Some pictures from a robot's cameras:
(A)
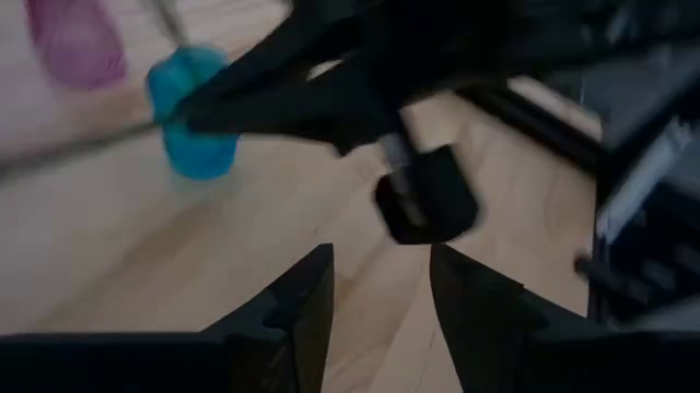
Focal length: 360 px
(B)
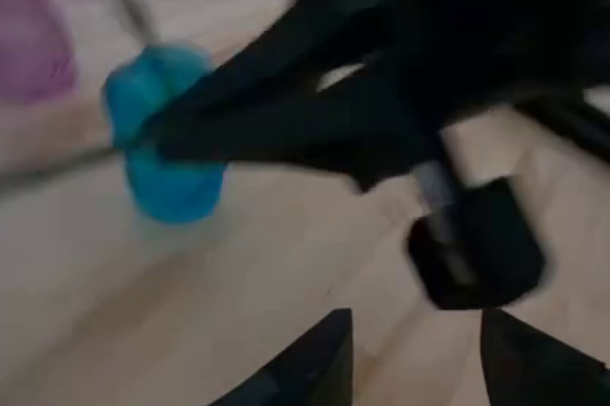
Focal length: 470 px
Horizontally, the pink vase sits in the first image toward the left.
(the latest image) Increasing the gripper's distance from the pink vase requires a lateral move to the right.
